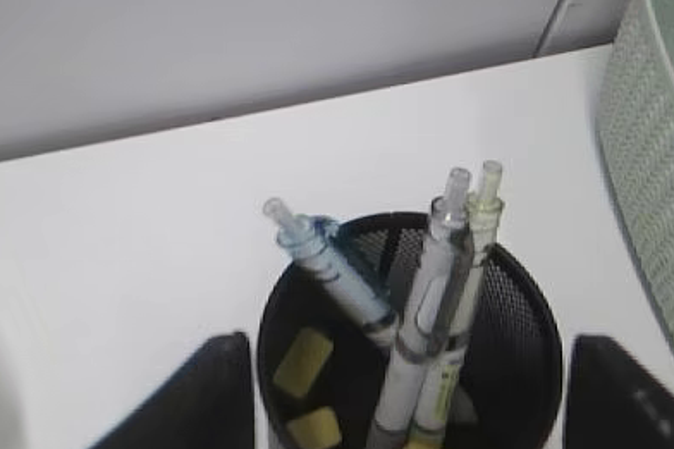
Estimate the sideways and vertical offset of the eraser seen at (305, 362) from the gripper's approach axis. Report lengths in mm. Left by 30 mm, down by 73 mm.
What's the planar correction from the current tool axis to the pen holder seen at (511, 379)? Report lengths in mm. Right by 34 mm, down by 78 mm.
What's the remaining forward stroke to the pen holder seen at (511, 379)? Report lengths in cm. Approximately 12.1 cm.
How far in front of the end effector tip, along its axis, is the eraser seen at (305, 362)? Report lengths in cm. Approximately 12.2 cm.
